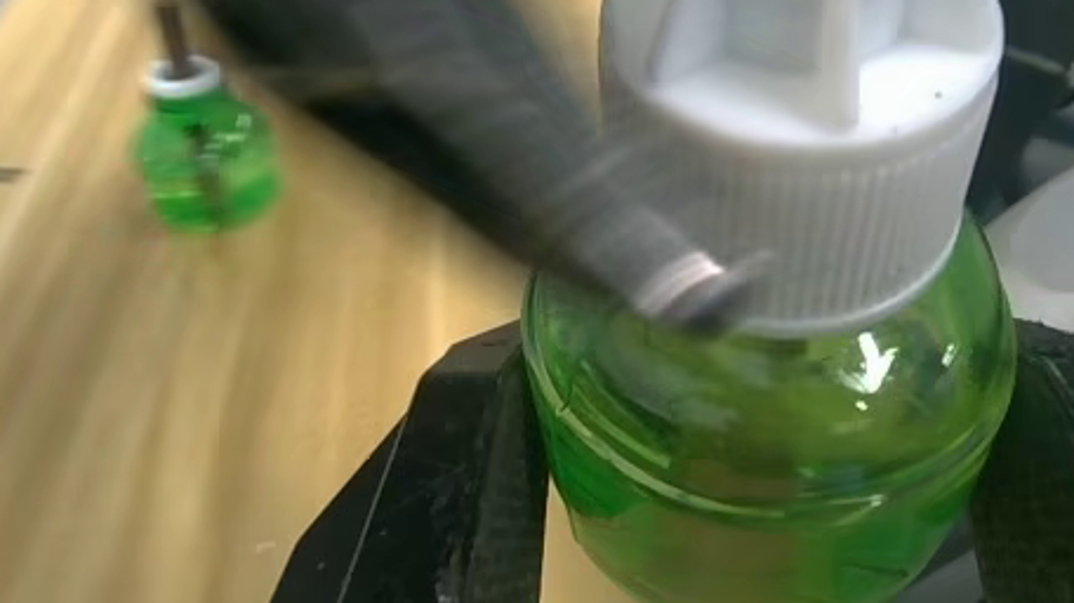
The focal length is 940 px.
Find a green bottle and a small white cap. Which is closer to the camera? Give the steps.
Green bottle: at (208, 163), depth ≈ 29.9 cm
Small white cap: at (804, 17), depth ≈ 5.4 cm
Comparison: 5.4 < 29.9
Answer: small white cap
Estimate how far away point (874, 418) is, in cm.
6.8
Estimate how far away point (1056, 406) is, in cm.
7.1
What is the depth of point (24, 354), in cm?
28.4
